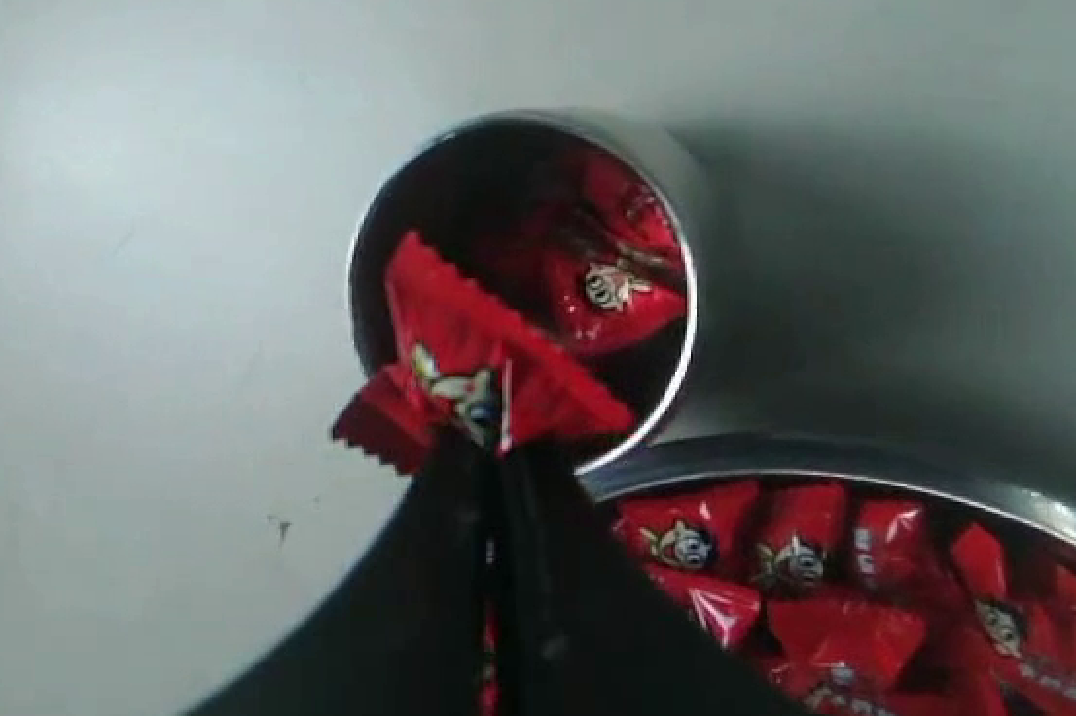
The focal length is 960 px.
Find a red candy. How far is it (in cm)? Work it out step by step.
Location: (689, 532)
Endpoints: (618, 514), (742, 528)
Span in the image = sqrt((742 - 618)**2 + (528 - 514)**2) = 125 px
True span ~ 2.7 cm
Depth = focal length * true span / span in the image = 960 * 2.7 / 125 = 20.7 cm
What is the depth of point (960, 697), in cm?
20.6
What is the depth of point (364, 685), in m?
0.065
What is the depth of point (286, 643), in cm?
7.2
